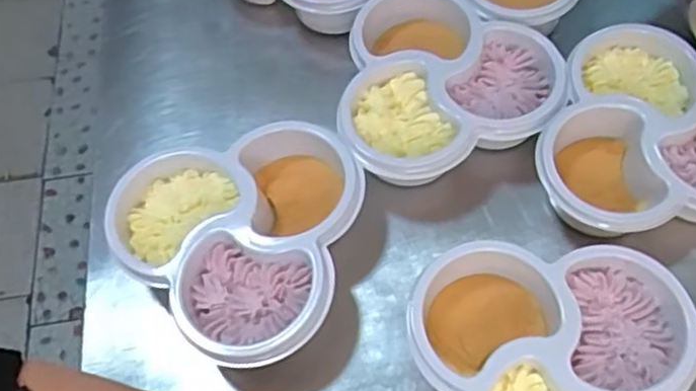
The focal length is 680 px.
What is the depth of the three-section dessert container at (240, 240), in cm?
38.9
